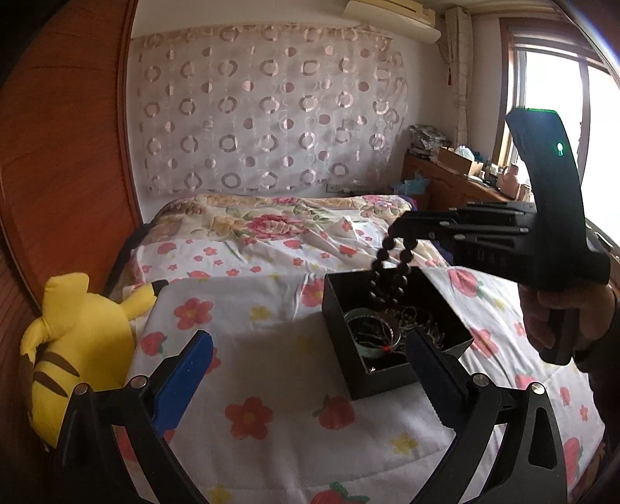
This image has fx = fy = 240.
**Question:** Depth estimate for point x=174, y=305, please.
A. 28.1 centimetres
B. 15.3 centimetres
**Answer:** A

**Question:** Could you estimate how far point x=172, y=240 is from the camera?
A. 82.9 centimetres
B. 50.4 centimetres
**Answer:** A

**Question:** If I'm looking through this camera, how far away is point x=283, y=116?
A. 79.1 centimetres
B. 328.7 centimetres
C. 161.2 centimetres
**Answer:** C

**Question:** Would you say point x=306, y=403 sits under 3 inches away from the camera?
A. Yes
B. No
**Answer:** B

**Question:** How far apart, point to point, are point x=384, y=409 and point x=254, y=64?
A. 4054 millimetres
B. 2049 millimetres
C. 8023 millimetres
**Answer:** B

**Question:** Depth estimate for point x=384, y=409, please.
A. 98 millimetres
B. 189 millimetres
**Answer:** B

